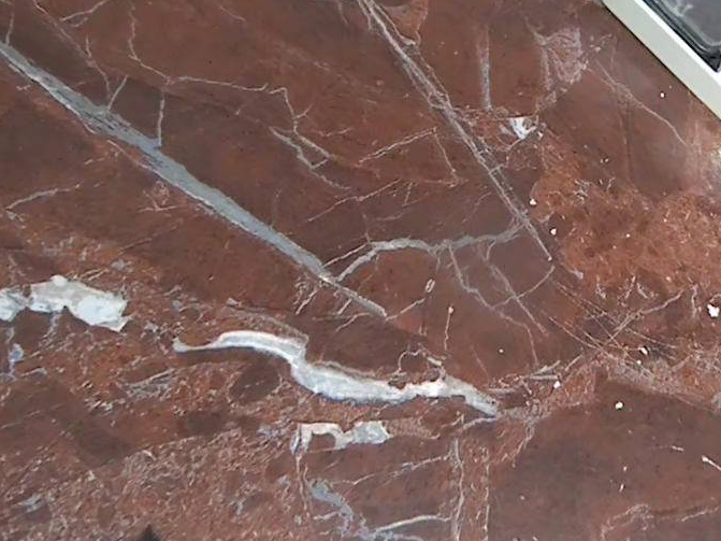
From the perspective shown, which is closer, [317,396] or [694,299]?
[317,396]

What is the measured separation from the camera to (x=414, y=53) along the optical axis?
1.023 feet

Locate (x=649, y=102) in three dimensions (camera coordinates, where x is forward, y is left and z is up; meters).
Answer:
(0.325, -0.140, 0.076)

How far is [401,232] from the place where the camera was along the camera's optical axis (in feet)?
1.001

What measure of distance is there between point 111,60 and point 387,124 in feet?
0.349

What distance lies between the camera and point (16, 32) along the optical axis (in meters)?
0.294

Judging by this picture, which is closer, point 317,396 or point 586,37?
point 317,396

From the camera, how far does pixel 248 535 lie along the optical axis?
291 mm

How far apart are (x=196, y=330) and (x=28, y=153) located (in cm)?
8.4

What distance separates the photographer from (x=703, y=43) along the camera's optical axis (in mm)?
308

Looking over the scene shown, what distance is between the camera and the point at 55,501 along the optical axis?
0.934ft

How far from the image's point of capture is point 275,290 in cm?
29.8

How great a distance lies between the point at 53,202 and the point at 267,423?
0.352 ft

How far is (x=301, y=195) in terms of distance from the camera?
0.990 feet

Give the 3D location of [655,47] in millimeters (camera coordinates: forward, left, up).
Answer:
(318, -142, 100)

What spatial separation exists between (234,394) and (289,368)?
21mm

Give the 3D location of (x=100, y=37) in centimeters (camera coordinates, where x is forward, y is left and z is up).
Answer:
(29.7, 9.6, 8.5)

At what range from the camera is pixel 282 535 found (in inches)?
11.49

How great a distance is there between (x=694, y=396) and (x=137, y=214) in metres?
0.245

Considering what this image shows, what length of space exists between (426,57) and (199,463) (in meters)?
0.173

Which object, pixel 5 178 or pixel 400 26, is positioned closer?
pixel 5 178
